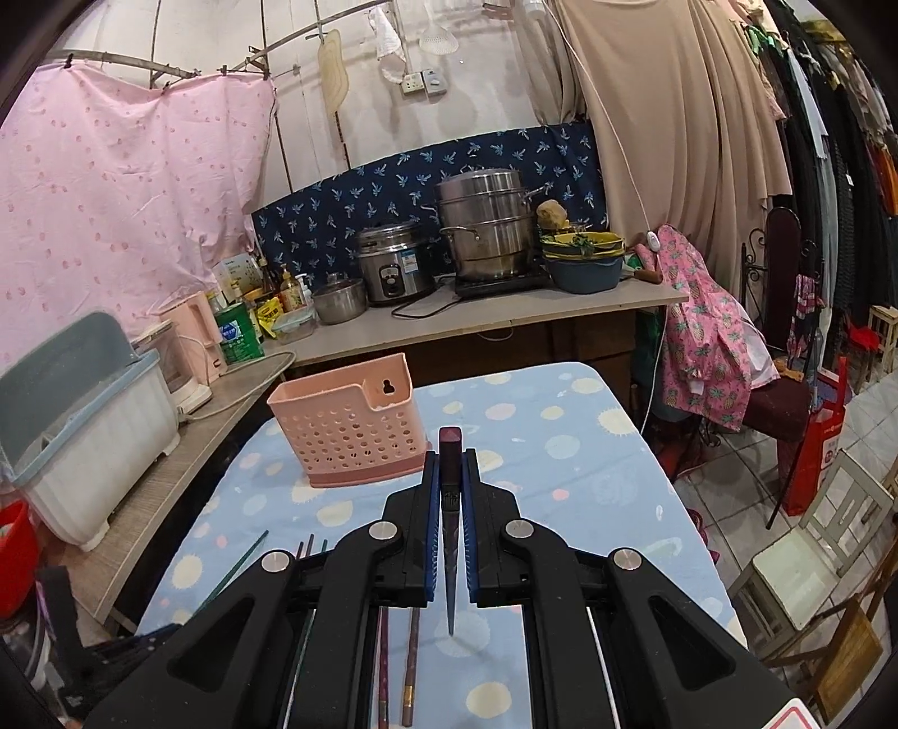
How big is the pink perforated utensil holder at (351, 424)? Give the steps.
Real size ≈ 15.9 cm
Edge pixels: (334, 370), (363, 483)
Size in the image = sqrt((363 - 334)^2 + (483 - 370)^2) = 117 px
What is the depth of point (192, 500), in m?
0.491
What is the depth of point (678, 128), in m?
0.797
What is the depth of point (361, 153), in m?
1.197
